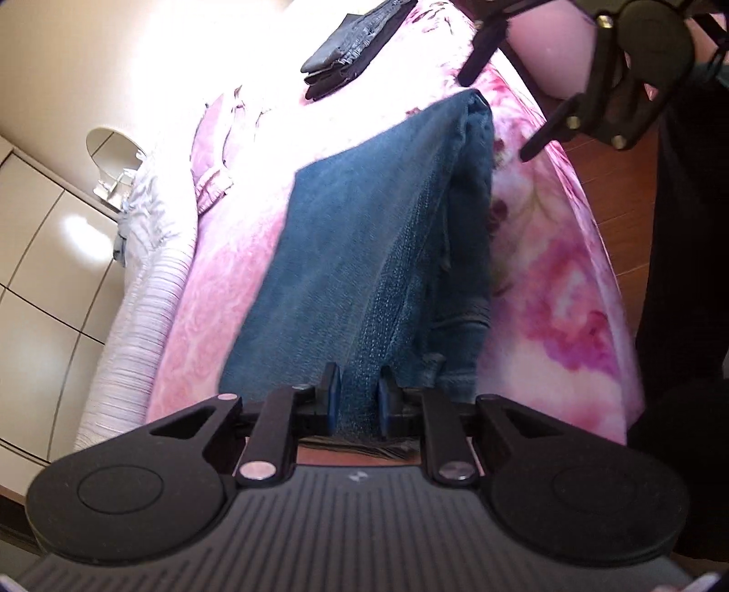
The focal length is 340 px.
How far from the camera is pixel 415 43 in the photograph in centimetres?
52.0

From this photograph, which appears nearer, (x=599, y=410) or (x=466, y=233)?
(x=599, y=410)

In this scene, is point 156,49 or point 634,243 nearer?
point 634,243

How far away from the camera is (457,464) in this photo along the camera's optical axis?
0.203 feet

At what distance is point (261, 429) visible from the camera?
2.98 inches

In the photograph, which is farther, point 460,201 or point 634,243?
point 634,243

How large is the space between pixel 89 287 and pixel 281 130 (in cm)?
178.7

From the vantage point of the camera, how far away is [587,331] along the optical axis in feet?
0.55

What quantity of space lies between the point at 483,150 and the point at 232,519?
0.28 metres

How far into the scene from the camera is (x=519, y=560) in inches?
1.39

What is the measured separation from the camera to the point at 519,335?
197 mm

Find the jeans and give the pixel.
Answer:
[365, 255]

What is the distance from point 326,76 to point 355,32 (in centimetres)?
14.1

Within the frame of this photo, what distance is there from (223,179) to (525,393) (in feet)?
3.28

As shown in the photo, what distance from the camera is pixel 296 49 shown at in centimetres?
85.4

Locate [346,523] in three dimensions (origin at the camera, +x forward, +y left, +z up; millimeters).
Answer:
(47, 2, -39)

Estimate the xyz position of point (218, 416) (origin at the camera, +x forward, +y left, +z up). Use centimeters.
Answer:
(8.0, 3.7, -3.3)

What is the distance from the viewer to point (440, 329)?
0.708 ft
